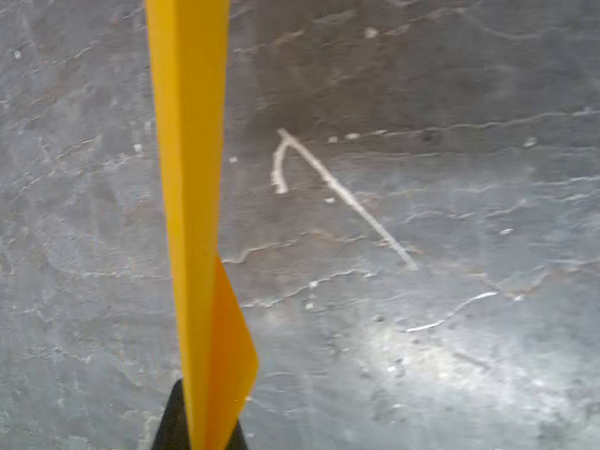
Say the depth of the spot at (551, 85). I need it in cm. I'd say 13.8 centimetres.
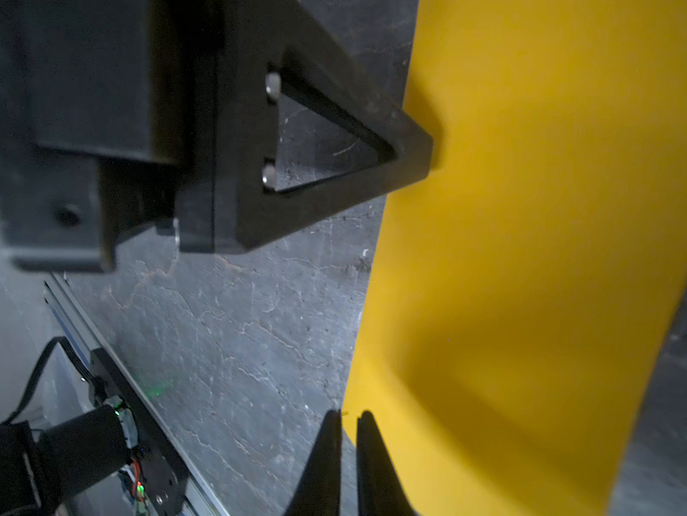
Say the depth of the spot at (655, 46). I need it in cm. I'd say 8.0 centimetres.
